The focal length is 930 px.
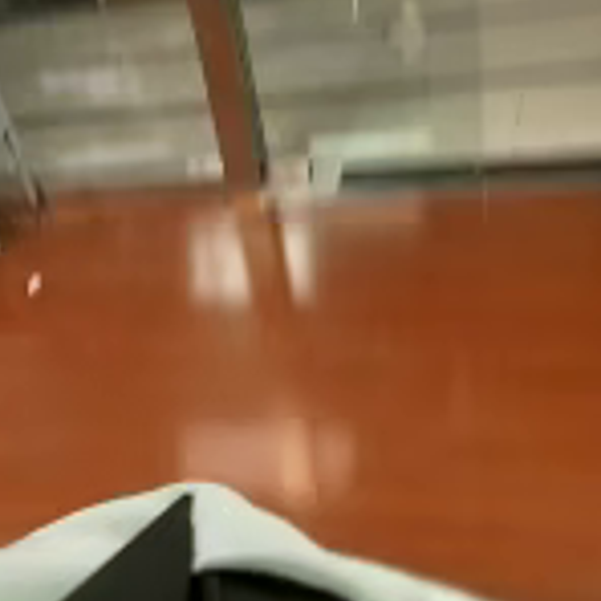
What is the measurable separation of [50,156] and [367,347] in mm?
713

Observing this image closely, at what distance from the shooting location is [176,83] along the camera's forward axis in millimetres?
1357

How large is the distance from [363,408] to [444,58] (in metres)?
0.537

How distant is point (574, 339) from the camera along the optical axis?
992mm

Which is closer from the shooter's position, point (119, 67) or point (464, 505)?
point (464, 505)

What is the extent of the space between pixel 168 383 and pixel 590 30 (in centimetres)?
66.9

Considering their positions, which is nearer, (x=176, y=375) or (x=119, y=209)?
(x=176, y=375)

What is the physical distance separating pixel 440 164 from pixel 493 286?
1.011 feet

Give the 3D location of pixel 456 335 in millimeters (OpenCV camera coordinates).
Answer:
(166, 38, 1022)

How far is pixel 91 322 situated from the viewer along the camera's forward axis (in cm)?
114.6

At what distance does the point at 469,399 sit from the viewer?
0.932 metres

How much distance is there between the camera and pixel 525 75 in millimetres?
1243

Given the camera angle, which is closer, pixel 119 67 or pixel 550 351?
pixel 550 351

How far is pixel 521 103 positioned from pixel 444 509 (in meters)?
0.642

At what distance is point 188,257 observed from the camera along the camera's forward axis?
48.99 inches

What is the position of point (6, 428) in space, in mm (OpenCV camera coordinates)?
(-324, 141, 994)

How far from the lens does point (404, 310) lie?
1.072m

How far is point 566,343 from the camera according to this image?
3.233ft

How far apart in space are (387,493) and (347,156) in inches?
25.50

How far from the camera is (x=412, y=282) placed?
1120 mm

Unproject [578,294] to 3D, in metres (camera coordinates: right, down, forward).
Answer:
(0.300, -0.006, 1.056)
